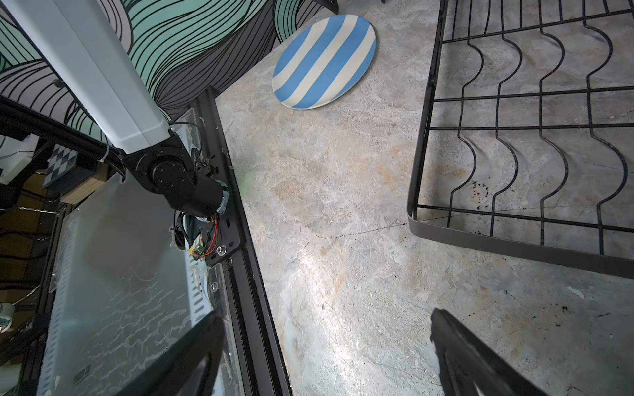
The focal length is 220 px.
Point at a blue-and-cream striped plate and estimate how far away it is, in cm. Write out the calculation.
Position in the image: (324, 61)
Endpoints: (277, 97), (371, 26)
Apparent span = sqrt((371 - 277)^2 + (97 - 26)^2) = 118 px
True span: about 20.3 cm
Depth = focal length * true span / apparent span = 220 * 20.3 / 118 = 37.8 cm
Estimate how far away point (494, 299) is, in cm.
20.7
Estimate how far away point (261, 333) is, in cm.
28.4
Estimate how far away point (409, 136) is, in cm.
29.4
